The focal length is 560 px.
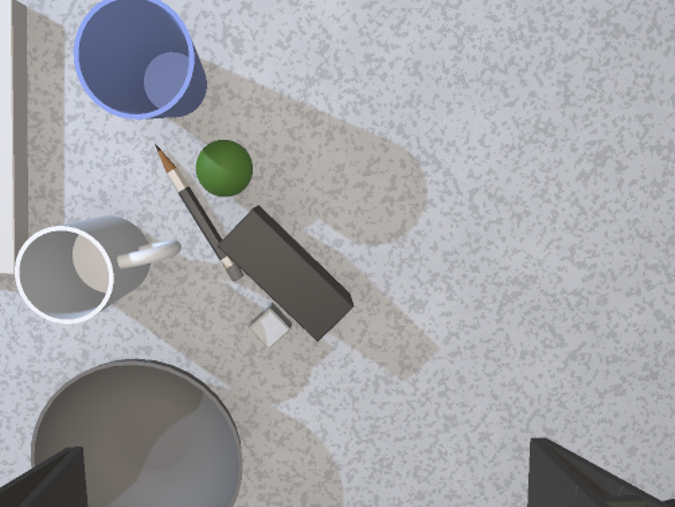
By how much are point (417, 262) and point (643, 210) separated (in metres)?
0.181

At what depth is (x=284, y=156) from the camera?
0.439 metres

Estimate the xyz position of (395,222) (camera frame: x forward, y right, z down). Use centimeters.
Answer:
(45.1, 4.6, -2.5)

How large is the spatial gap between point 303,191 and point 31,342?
0.259 m

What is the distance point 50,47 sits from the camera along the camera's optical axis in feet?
1.376

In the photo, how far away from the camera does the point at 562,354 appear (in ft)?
1.549

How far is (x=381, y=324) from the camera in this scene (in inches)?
18.19

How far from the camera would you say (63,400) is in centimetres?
42.2

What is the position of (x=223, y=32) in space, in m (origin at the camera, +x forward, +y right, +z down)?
(0.424, -0.087, -0.168)

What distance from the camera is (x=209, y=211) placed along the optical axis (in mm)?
443

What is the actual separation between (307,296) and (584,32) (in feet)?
0.943

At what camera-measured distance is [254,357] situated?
1.513ft

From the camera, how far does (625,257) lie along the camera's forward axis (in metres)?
0.463

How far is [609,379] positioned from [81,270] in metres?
0.442
